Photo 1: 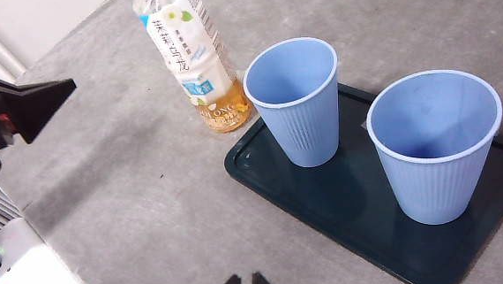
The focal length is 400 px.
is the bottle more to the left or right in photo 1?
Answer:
left
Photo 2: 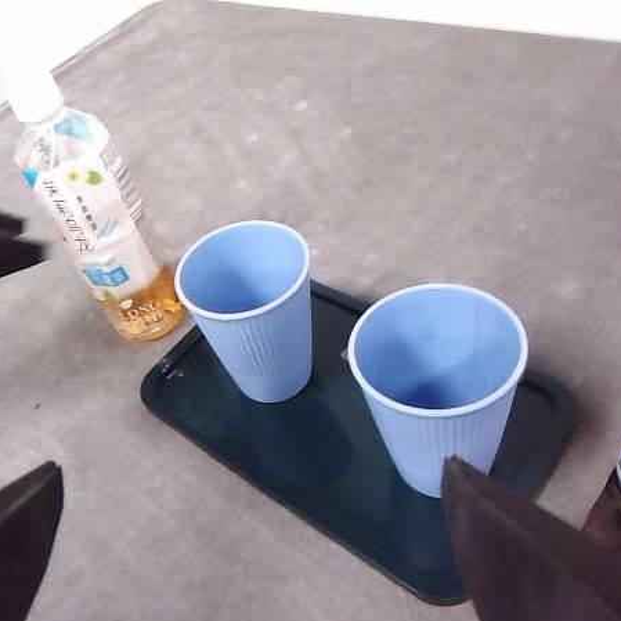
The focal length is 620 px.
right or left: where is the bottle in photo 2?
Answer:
left
